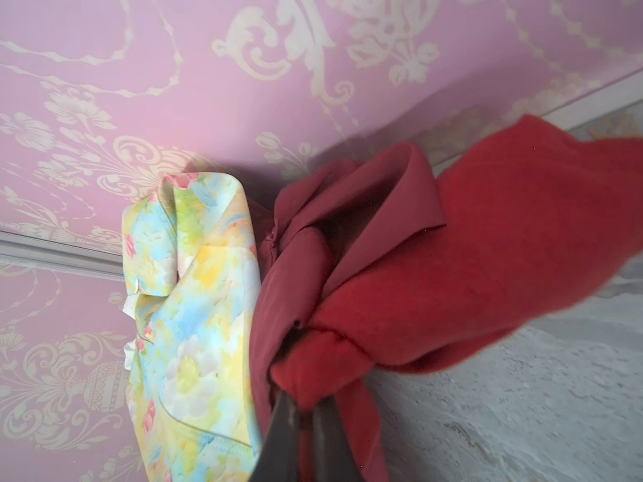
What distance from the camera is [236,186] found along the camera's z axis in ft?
0.810

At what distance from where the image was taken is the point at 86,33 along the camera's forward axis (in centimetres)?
16.1

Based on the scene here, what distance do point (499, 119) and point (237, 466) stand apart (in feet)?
1.047

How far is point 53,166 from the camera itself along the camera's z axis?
0.272 meters

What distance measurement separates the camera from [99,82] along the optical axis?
19.2 centimetres

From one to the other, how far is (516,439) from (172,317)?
276 mm

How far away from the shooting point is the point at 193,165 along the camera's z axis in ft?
0.934

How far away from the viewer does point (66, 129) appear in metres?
0.228

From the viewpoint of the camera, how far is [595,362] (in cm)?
18.6

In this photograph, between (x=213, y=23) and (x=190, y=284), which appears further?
(x=190, y=284)

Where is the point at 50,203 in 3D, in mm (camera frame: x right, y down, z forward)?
(-369, -47, 339)

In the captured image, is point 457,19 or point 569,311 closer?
point 457,19

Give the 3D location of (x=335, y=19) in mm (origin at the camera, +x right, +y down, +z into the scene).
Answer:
(8, -130, 167)

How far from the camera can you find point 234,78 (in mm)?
198

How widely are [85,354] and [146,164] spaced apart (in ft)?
1.354

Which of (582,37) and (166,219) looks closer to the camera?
(582,37)

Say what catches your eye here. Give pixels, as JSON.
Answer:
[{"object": "red cloth", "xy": [519, 233]}]

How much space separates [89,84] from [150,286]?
0.191 metres
